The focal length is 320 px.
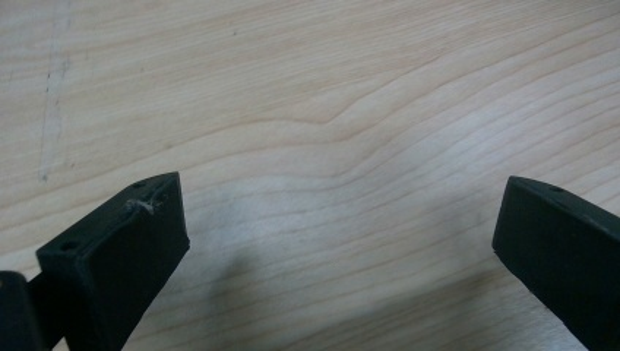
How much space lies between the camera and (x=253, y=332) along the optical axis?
0.101 meters

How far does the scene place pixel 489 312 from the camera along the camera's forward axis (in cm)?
9.5

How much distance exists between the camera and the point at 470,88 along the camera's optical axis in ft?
0.429

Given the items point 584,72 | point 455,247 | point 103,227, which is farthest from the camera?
point 584,72

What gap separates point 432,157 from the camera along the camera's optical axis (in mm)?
119

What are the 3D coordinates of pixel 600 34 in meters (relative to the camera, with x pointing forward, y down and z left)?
(0.134, -0.060, -0.123)

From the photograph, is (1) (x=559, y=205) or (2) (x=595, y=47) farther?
(2) (x=595, y=47)

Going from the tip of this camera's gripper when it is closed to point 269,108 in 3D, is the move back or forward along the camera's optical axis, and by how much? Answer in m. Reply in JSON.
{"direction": "forward", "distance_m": 0.026}

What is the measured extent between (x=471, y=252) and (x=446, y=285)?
0.014 m

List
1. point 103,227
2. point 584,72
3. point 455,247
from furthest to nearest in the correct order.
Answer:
point 584,72
point 455,247
point 103,227

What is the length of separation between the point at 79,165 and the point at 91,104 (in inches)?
1.37

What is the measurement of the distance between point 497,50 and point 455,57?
0.060ft

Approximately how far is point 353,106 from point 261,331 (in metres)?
0.092

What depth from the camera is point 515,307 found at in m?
0.094

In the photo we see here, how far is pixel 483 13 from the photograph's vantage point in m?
0.148

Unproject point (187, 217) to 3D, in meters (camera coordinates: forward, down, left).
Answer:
(0.121, 0.016, 0.047)

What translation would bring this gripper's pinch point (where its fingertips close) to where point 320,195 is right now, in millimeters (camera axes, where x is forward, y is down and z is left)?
(5, 0, 6)

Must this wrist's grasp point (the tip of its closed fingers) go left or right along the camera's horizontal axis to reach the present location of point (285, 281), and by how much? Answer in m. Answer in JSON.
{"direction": "left", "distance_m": 0.018}

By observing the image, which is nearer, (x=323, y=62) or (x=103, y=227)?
(x=103, y=227)

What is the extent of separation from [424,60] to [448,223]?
0.075m

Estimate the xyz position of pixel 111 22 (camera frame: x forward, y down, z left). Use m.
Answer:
(0.182, -0.089, 0.115)

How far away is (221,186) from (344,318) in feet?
0.218

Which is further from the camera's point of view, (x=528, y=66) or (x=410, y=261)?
(x=528, y=66)

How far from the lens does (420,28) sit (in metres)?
0.149

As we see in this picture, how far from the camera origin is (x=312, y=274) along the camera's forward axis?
0.349 feet

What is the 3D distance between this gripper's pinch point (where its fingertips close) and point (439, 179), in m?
0.038

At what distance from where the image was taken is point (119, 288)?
63 mm
